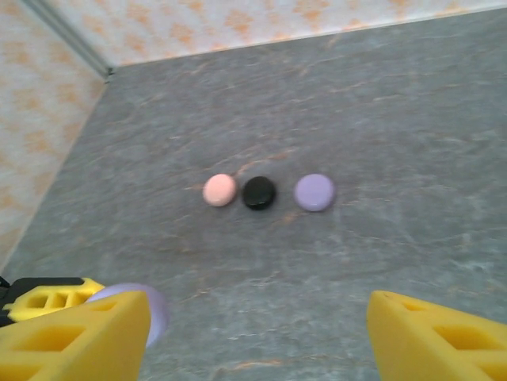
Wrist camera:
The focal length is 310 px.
Operator: How broad is the black disc @ (259,193)?
[A] 0.048m
[B] 0.029m
Robot: A
Operator: Work out how far the pink disc @ (219,190) is from the black disc @ (259,193).
[A] 0.039m
[B] 0.064m
Robot: B
